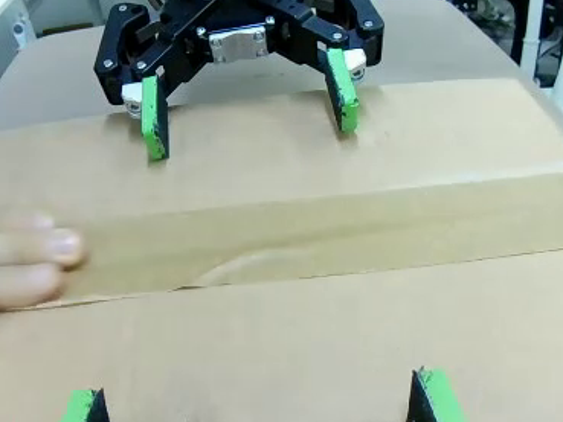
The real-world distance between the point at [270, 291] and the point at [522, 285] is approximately nine centimetres.
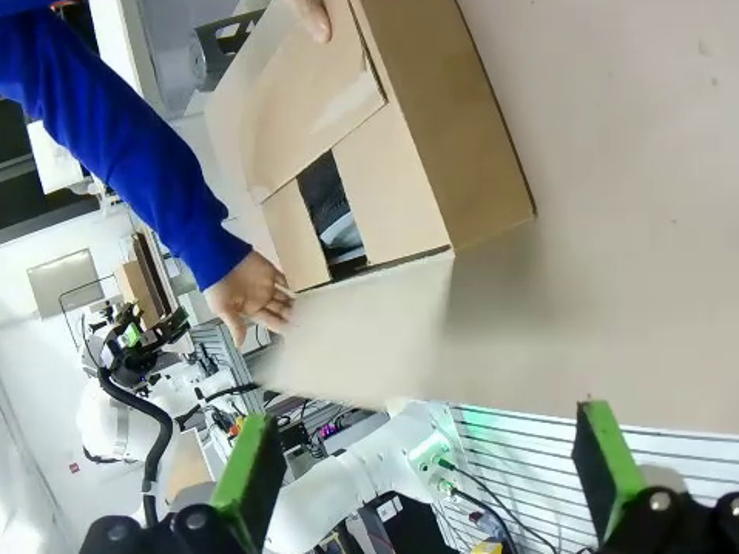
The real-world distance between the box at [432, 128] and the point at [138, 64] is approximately one hundred fifty-four centimetres.
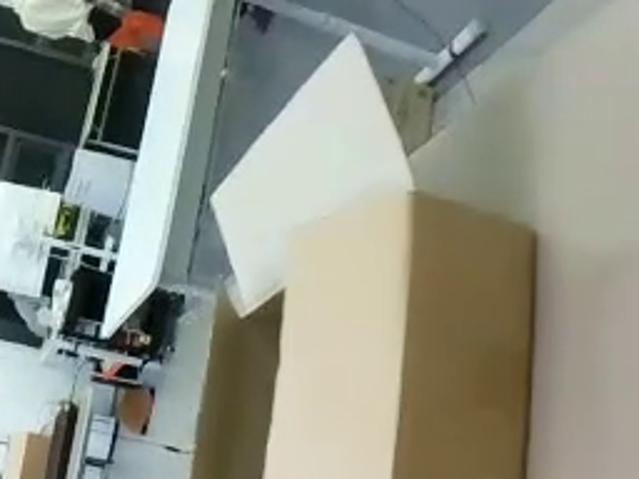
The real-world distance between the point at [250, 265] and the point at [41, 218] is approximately four hundred fifty-two centimetres.
